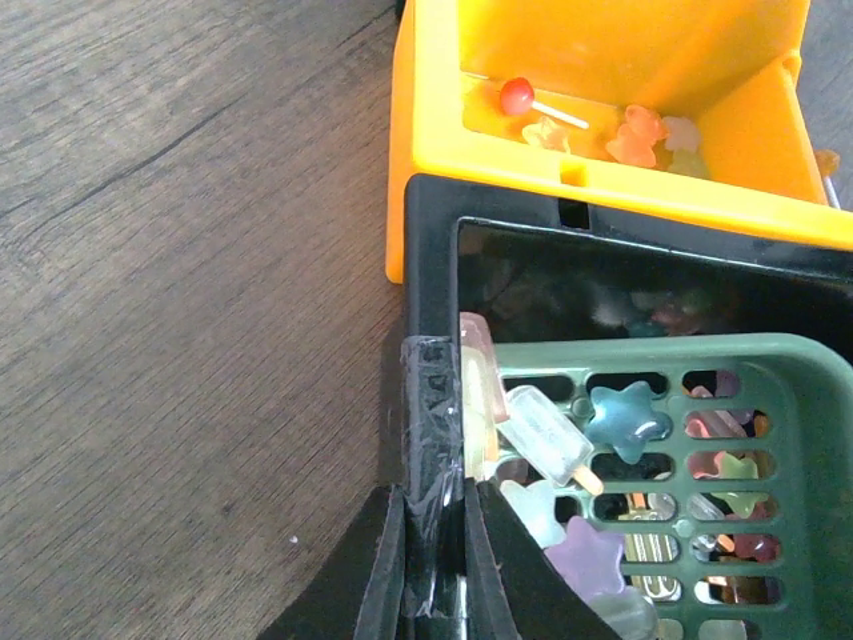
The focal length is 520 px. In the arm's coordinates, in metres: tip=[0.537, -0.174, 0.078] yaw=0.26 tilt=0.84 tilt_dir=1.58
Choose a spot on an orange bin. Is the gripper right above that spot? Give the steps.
Orange bin: at (427, 134)
Where the gripper would land: (435, 514)
Error right in the image ~ -0.006 m
Error up in the image ~ 0.071 m
Image right, in the arm's axes = (cos(yaw), sin(yaw)) = (cos(0.26), sin(0.26)) = (0.966, 0.257)
Image up, in the arm's axes = (-sin(yaw), cos(yaw)) = (-0.257, 0.966)
Move = error right * image right + error up * image up = -0.006 * (0.966, 0.257) + 0.071 * (-0.257, 0.966) = (-0.024, 0.067) m
Target = tip + move = (0.537, -0.174) + (-0.024, 0.067) = (0.513, -0.107) m
Distance to move = sqrt((-0.024)**2 + 0.067**2) = 0.071 m
Lined up (within 0.02 m)? 0.071 >= 0.02, so no
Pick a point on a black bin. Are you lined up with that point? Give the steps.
Black bin: at (429, 267)
Where the gripper would land: (435, 514)
Error right in the image ~ -0.005 m
Error up in the image ~ 0.042 m
Image right, in the arm's axes = (cos(yaw), sin(yaw)) = (cos(0.26), sin(0.26)) = (0.966, 0.257)
Image up, in the arm's axes = (-sin(yaw), cos(yaw)) = (-0.257, 0.966)
Move = error right * image right + error up * image up = -0.005 * (0.966, 0.257) + 0.042 * (-0.257, 0.966) = (-0.016, 0.039) m
Target = tip + move = (0.537, -0.174) + (-0.016, 0.039) = (0.521, -0.135) m
Distance to move = sqrt((-0.016)**2 + 0.039**2) = 0.042 m
Lined up (within 0.02 m)? 0.042 >= 0.02, so no
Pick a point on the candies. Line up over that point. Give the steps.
Candies: at (627, 416)
Where the gripper would land: (435, 514)
Error right in the image ~ 0.064 m
Error up in the image ~ 0.026 m
Image right, in the arm's axes = (cos(yaw), sin(yaw)) = (cos(0.26), sin(0.26)) = (0.966, 0.257)
Image up, in the arm's axes = (-sin(yaw), cos(yaw)) = (-0.257, 0.966)
Move = error right * image right + error up * image up = 0.064 * (0.966, 0.257) + 0.026 * (-0.257, 0.966) = (0.055, 0.042) m
Target = tip + move = (0.537, -0.174) + (0.055, 0.042) = (0.592, -0.132) m
Distance to move = sqrt(0.055**2 + 0.042**2) = 0.069 m
Lined up before moving (within 0.02 m)? 0.069 >= 0.02, so no
